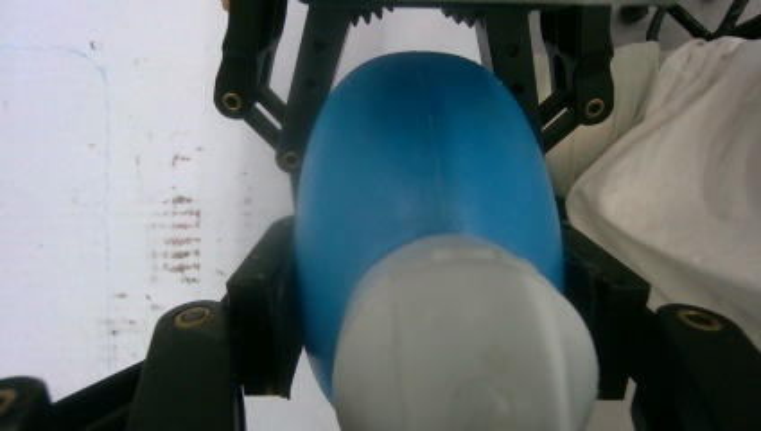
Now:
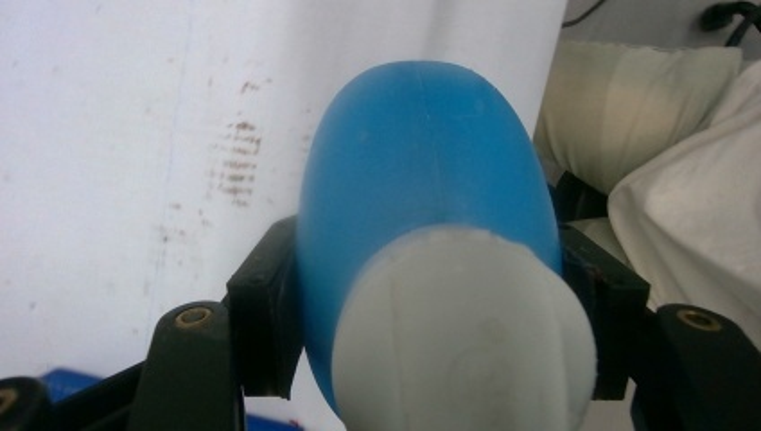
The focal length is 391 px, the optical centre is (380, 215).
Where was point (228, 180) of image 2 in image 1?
[173, 258]
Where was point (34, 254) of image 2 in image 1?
out of view
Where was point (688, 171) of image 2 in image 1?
[633, 167]
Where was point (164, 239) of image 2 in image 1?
[112, 333]
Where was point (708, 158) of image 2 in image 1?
[648, 152]
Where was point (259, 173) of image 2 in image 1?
[204, 245]
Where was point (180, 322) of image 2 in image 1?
on the gripper
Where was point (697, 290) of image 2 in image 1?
[666, 281]
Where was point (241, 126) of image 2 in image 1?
[177, 200]
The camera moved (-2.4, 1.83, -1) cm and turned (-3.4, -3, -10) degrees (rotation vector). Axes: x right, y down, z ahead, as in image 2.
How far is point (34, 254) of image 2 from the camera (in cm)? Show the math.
Same point in image 1: out of view, so can't triangulate
Depth by eye ≈ 35.9 cm
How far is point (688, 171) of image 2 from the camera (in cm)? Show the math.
Same point in image 1: (633, 167)
Lens distortion: small
With the camera's turn undone = (633, 167) rotated by (3.4, 3, 10) degrees = (671, 190)
Disparity in y = 190 - 171 = 19 px
Pixels from centre = 190 - 215 = -25 px
Depth = (focal length · move down - pixels from centre · move ahead) / disparity = (391 · 1.83 - (-25) · (-1)) / 19 = (715.53 - 25) / 19 = 690.53 / 19 = 36.3 cm
